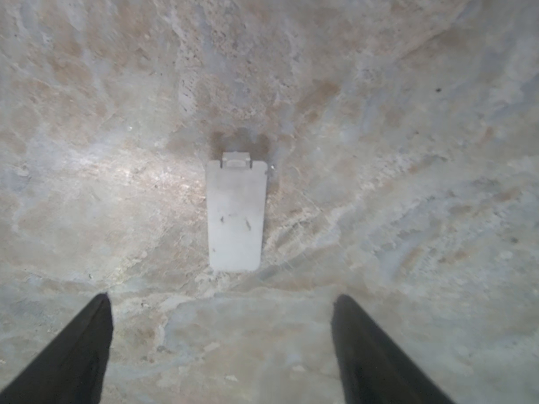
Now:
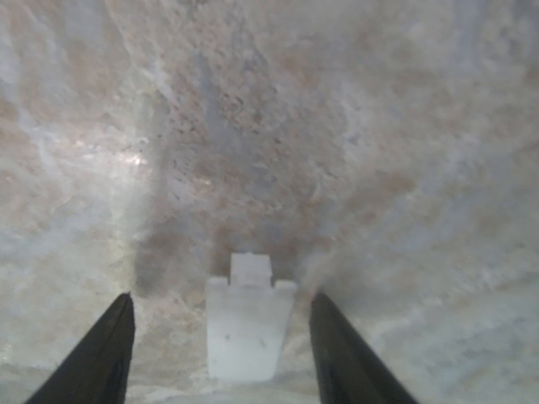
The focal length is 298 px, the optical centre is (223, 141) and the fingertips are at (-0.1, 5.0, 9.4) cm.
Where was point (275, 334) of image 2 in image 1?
[257, 215]
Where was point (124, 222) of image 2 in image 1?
[149, 132]
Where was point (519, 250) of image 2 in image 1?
[416, 136]
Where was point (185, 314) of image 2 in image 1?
[191, 213]
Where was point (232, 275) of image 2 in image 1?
[223, 160]
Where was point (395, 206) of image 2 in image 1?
[329, 106]
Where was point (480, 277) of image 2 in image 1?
[396, 162]
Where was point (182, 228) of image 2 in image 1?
[188, 135]
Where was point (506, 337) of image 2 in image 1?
[425, 215]
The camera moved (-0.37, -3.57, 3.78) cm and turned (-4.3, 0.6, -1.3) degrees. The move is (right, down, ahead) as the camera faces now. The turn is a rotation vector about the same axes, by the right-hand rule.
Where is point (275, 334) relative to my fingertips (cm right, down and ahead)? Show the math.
Match in image 1: (257, 215)
Lens distortion: small
Corrected for the turn = (257, 215) rotated by (4.3, -0.6, 1.3) degrees = (252, 192)
Shift in y = 192 - 334 = -142 px
Pixels from centre = 192 - 141 = 51 px
Depth = (focal length * move down - pixels from centre * move ahead) / shift = (298 * (-3.57) - 51 * 3.78) / (-142) = (-1063.86 - 192.78) / (-142) = -1256.64 / (-142) = 8.8 cm
Right of the camera ≈ 1.6 cm
Down from the camera ≈ 5.4 cm
From the fingertips = (right, down, depth) - fingertips = (1.6, 5.4, 8.8) - (-0.1, 5.0, 9.4) = (1.7, 0.4, -0.6) cm
Is that point where the fingertips would close? yes
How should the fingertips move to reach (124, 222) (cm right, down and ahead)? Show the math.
Match in image 1: (149, 132)
Lens distortion: small
Corrected for the turn = (149, 132) rotated by (4.3, -0.6, 1.3) degrees = (146, 108)
Shift in y = 108 - 222 = -114 px
Pixels from centre = 108 - 141 = -33 px
Depth = (focal length * move down - pixels from centre * move ahead) / shift = (298 * (-3.57) - (-33) * 3.78) / (-114) = (-1063.86 - (-124.74)) / (-114) = -939.12 / (-114) = 8.2 cm
Right of the camera = (x - centre x) * depth / focal length = (124 - 223) * 8.2 / 298 = -2.7 cm
Down from the camera = (y - centre y) * depth / focal length = (222 - 141) * 8.2 / 298 = 2.2 cm
From the fingertips = (right, down, depth) - fingertips = (-2.7, 2.2, 8.2) - (-0.1, 5.0, 9.4) = (-2.6, -2.8, -1.2) cm
Is that point where the fingertips would close? no
